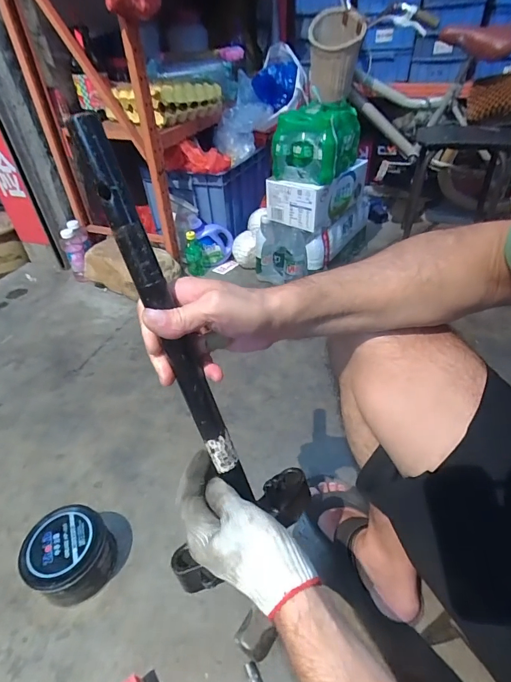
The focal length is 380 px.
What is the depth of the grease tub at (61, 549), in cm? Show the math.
Edge pixels: (67, 505), (67, 606)
Physical span ~ 16.7 cm
Span in the image = 606 - 505 = 101 px
Depth = focal length * physical span / span in the image = 380 * 16.7 / 101 = 62.8 cm
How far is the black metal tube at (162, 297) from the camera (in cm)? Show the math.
Edge pixels: (79, 113), (238, 494)
Physical span ~ 34.1 cm
Span in the image = sqrt((238 - 79)**2 + (494 - 113)**2) = 413 px
Depth = focal length * physical span / span in the image = 380 * 34.1 / 413 = 31.4 cm
